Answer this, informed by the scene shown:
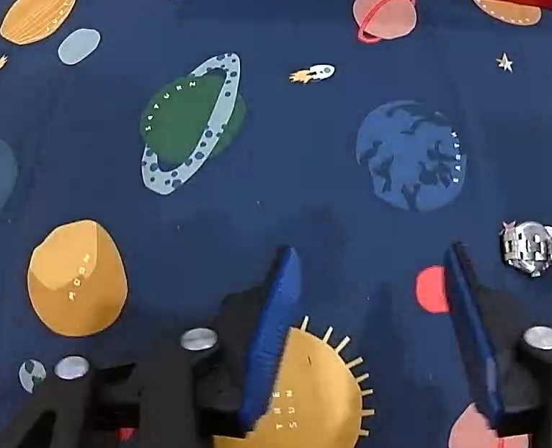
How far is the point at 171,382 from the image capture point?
75 millimetres

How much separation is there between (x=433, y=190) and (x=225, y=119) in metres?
0.10

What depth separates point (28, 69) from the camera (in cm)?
20.0

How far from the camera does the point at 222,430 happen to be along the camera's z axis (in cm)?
7.8

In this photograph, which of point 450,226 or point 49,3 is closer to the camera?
point 450,226

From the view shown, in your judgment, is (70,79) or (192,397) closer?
(192,397)

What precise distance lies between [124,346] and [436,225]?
0.447ft

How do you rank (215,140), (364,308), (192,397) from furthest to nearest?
(215,140) → (364,308) → (192,397)

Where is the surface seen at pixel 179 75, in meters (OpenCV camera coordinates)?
(-0.047, -0.067, 0.199)

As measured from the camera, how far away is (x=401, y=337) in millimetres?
165

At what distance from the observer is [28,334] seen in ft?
0.53

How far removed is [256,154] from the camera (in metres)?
0.19

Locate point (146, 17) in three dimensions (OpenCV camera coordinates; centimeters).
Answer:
(-7.3, -10.4, 21.0)

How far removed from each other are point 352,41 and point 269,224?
10.3cm

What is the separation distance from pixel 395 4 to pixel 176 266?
174mm

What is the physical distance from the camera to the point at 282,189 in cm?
18.3

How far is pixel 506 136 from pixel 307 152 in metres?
0.10

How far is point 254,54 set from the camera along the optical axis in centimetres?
20.3

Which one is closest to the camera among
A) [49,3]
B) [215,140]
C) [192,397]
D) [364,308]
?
[192,397]

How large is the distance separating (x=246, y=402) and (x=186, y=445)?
1.6 cm

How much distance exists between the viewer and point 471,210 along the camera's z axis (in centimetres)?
18.1

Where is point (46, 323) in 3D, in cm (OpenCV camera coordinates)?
(-9.5, 4.4, 16.3)

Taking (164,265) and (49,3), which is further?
(49,3)
